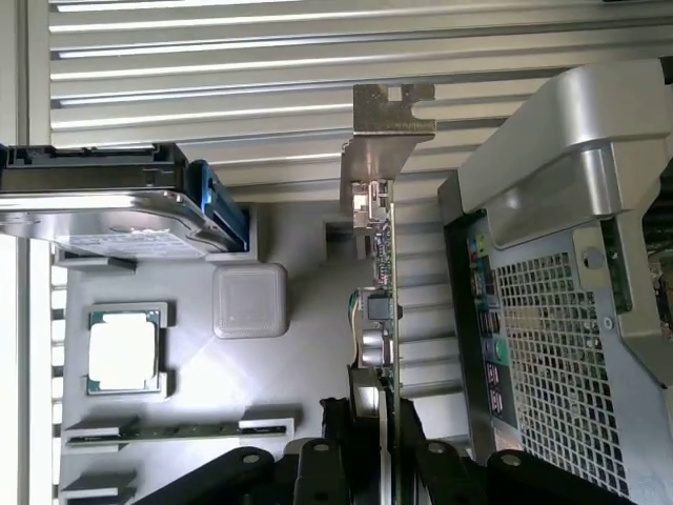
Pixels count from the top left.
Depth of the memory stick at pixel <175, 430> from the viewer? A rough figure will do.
27 cm.

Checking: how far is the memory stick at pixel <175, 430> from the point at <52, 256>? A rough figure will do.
16 cm.

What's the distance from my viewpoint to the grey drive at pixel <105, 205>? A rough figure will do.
16 cm.

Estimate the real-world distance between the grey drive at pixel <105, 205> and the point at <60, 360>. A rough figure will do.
20 cm.

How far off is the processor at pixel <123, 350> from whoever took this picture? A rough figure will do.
27 cm.

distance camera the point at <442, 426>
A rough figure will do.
30 cm.

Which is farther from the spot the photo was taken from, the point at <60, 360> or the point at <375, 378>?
The point at <60, 360>.

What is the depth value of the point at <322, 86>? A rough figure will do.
33 cm.

